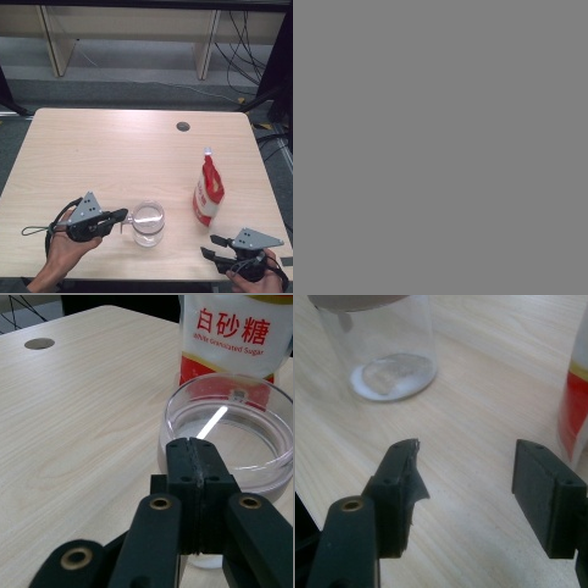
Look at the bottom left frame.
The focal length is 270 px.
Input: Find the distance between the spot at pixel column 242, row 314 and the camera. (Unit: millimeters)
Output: It's roughly 232 millimeters from the lens.
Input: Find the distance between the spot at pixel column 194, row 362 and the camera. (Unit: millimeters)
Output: It's roughly 286 millimeters from the lens.
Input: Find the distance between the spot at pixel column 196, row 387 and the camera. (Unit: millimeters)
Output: It's roughly 174 millimeters from the lens.
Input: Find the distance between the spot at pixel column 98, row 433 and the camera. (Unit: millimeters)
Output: It's roughly 295 millimeters from the lens.
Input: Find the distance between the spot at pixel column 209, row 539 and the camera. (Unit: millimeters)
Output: It's roughly 82 millimeters from the lens.
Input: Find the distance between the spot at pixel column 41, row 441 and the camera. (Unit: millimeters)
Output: It's roughly 286 millimeters from the lens.
